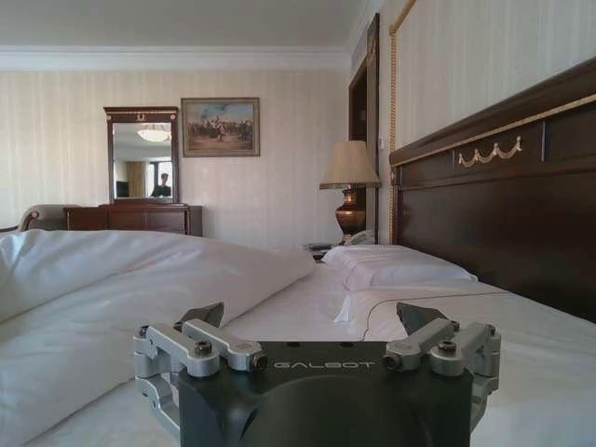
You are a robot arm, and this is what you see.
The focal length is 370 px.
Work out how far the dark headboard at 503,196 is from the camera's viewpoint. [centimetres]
About 108.2 cm from the camera.
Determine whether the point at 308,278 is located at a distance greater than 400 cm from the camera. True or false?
False
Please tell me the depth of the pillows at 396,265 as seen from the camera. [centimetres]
Its depth is about 128.5 cm.
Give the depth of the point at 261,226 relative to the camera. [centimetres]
It's roughly 386.7 cm from the lens.
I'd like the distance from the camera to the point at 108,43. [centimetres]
Its depth is about 357.3 cm.
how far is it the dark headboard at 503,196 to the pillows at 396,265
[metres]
roughly 0.405 m
